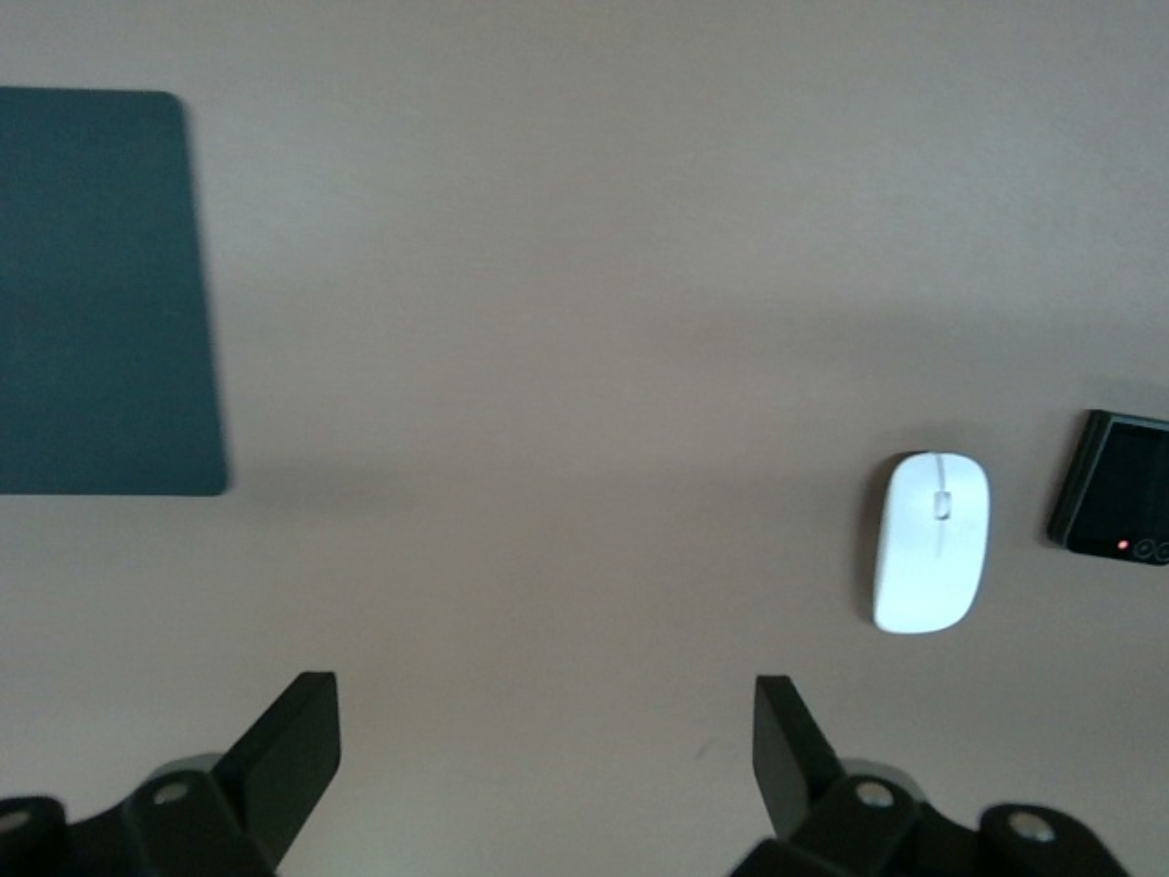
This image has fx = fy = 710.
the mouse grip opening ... 6.0 cm
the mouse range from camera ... 39.5 cm
